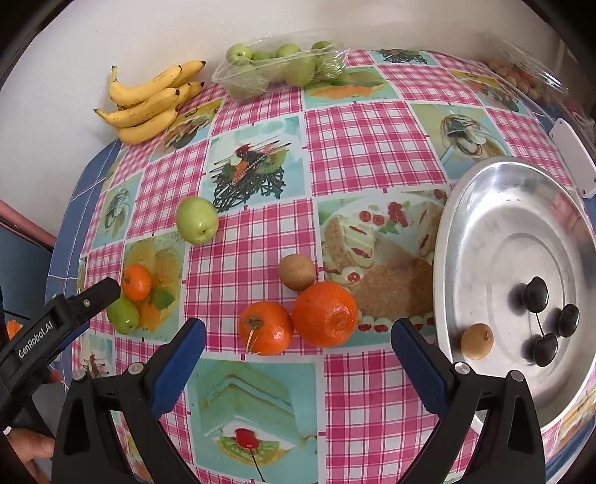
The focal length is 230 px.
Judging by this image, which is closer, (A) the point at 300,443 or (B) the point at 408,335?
(B) the point at 408,335

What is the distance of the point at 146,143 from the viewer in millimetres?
319

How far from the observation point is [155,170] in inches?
10.57

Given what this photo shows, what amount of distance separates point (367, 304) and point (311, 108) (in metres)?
0.22

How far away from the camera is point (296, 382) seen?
0.14 metres

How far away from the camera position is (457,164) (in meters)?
0.17

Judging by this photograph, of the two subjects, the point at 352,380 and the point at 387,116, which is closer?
the point at 352,380

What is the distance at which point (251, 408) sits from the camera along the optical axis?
14.4 cm

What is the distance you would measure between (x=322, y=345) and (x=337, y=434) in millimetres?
75

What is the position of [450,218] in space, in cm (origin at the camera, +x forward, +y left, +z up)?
(12.2, -9.9, 2.4)

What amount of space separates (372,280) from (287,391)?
0.10 m

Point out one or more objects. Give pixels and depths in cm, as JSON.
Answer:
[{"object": "checked tablecloth", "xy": [373, 142], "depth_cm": 19.3}, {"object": "small brown fruit", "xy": [297, 271], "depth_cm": 14.9}, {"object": "metal plate", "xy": [481, 238], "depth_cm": 13.9}]

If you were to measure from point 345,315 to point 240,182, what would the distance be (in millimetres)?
163

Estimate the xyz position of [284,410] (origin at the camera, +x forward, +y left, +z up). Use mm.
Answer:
(139, 9, -113)

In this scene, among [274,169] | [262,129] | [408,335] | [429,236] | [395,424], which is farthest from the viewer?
[262,129]

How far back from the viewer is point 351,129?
0.667 ft

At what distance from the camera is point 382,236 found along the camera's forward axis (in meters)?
0.16

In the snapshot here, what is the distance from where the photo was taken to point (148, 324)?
191 mm
